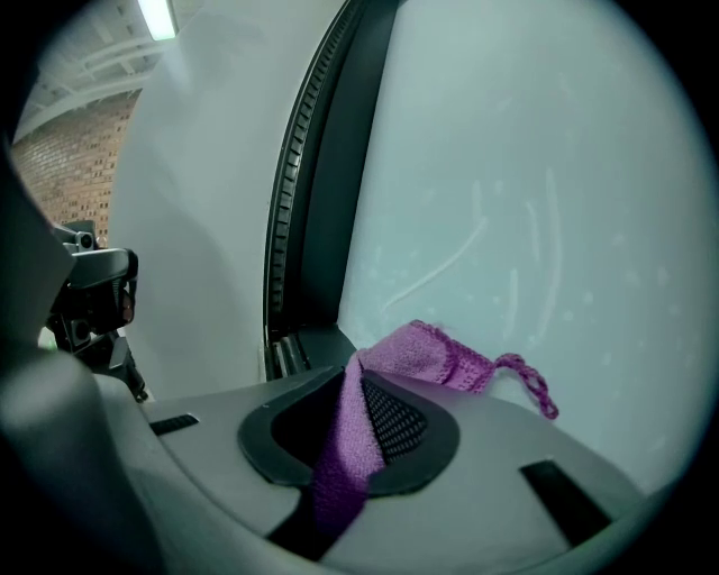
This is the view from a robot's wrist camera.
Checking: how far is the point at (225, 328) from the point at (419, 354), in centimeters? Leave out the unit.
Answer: 30.6
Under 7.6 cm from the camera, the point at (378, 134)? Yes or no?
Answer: No.
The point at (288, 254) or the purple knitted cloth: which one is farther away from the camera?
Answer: point at (288, 254)
